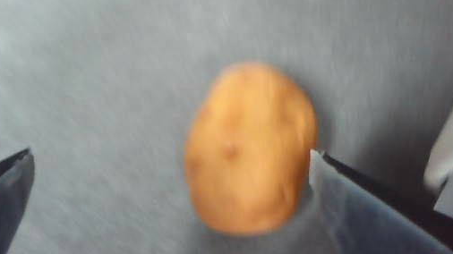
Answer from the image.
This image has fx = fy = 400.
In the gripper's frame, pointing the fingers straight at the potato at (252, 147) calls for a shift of 3 centimetres to the right and 2 centimetres down.
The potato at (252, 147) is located 6 centimetres from the end effector's fingertips.
